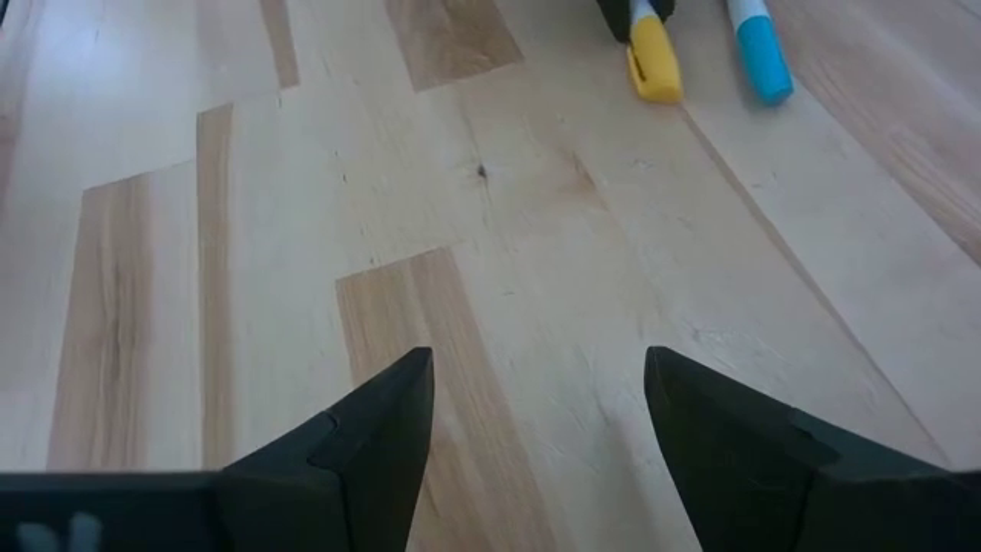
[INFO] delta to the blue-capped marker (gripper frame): 85mm to the right, 63mm up and 90mm forward
